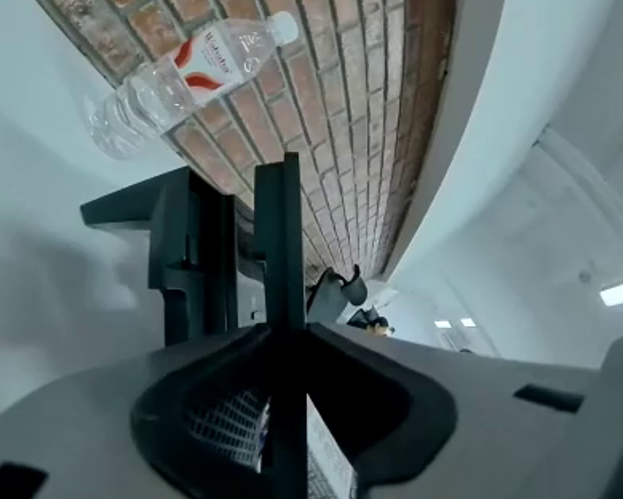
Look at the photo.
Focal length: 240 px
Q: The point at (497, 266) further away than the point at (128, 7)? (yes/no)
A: yes
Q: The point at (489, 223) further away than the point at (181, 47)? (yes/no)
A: yes
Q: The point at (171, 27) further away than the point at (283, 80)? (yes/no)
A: no
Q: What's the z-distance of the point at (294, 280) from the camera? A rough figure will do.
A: around 104 mm
